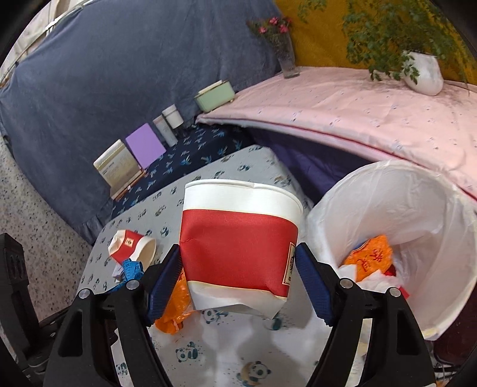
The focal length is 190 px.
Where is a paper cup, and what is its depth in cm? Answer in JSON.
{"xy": [239, 229], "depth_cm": 11.0}
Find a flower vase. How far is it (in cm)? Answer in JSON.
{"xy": [285, 55], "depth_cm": 78.0}
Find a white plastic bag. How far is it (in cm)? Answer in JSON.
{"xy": [395, 211], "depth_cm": 24.7}
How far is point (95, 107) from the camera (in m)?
0.65
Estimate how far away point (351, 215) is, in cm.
26.6
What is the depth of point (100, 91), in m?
0.62
